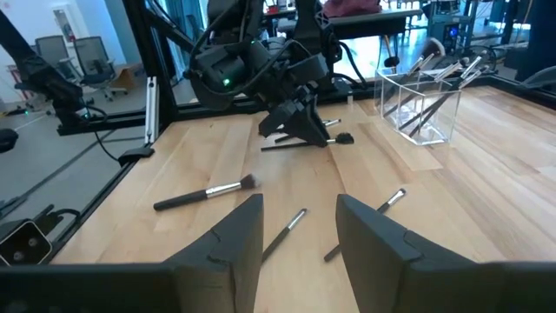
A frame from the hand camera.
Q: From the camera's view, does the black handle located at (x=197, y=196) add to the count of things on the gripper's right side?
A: no
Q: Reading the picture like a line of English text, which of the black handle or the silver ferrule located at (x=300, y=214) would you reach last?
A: the silver ferrule
